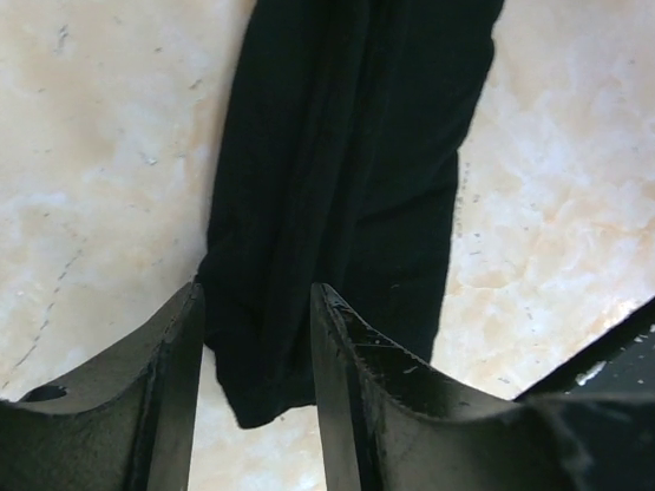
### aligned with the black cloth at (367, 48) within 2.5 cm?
nope

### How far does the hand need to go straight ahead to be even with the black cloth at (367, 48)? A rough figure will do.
9 cm

